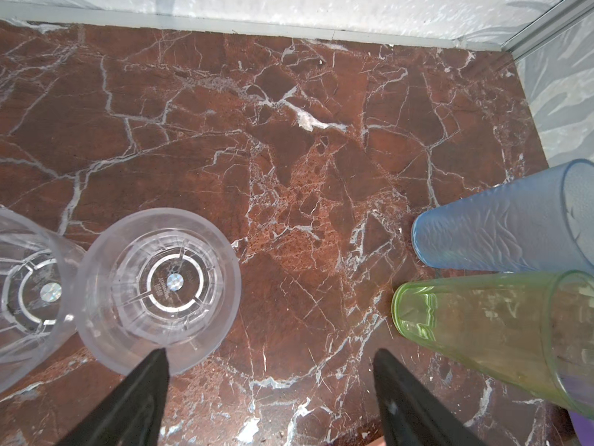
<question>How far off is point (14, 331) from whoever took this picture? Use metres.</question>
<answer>about 0.165 metres</answer>
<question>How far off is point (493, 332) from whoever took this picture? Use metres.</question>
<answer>about 0.199 metres</answer>
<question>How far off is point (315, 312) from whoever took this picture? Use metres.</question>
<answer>about 0.258 metres</answer>
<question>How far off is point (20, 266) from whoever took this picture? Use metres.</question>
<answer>about 0.171 metres</answer>
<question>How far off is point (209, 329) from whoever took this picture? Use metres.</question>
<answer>about 0.153 metres</answer>
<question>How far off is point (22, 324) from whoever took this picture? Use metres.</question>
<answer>about 0.167 metres</answer>
